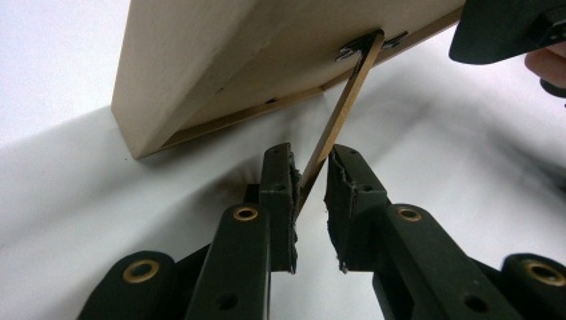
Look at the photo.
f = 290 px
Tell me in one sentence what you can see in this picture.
Black gripper fingers are held around a thin wooden piece that meets a dark metal fitting on a larger pale wooden object, all against a white surface.
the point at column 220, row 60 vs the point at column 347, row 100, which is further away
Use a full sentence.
Of the two, the point at column 220, row 60 and the point at column 347, row 100, the farther is the point at column 347, row 100.
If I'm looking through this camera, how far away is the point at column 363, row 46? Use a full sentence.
From where the picture was taken, the point at column 363, row 46 is about 3.5 in away.
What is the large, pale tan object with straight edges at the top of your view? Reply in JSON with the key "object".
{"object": "wooden box"}
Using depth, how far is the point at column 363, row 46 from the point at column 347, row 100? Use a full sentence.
distance from the point at column 363, row 46 to the point at column 347, row 100 is roughly 0.7 in
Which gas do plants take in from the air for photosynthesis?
Carbon dioxide
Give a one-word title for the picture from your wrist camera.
Gripper
